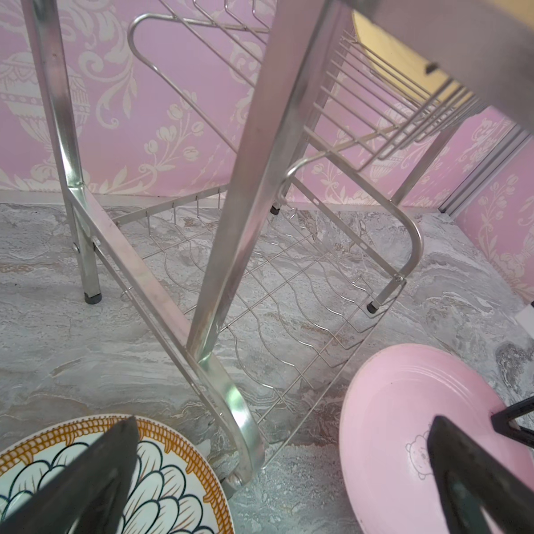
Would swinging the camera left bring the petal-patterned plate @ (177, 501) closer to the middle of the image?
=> yes
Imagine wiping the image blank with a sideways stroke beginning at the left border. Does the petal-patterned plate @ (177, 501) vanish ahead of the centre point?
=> yes
